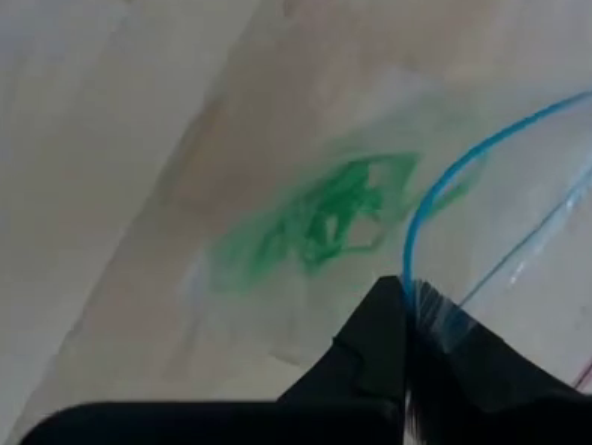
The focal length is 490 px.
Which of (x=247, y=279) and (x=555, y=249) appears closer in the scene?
(x=247, y=279)

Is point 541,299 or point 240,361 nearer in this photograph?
point 240,361

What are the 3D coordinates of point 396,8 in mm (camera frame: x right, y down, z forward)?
(54, -115, 256)

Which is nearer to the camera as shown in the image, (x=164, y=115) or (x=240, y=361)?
(x=164, y=115)

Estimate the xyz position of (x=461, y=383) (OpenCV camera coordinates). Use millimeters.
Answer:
(21, 20, 60)

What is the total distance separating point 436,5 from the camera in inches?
10.46

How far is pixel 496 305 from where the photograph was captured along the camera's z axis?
0.31 m

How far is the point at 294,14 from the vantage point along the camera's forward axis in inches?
9.22

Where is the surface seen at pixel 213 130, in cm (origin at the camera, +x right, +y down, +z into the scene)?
(-3.6, -4.1, 22.5)

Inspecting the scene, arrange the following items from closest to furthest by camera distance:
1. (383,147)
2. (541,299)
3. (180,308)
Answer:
(180,308)
(383,147)
(541,299)

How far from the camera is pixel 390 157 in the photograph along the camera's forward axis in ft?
0.87

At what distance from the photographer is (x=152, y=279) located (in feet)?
0.73

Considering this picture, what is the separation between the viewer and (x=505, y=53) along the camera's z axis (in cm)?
29.0

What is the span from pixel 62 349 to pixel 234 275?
75 mm

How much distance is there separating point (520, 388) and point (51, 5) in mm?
210

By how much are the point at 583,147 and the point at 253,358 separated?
26.9cm

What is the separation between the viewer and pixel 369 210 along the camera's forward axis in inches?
10.31

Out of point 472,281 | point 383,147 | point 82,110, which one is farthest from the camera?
point 472,281

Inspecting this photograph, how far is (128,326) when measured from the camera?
219 millimetres

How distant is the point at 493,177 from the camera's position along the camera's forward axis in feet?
0.97

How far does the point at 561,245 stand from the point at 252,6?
25.8 centimetres

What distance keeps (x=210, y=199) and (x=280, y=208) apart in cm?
3.4

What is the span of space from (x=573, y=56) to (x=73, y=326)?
0.34m
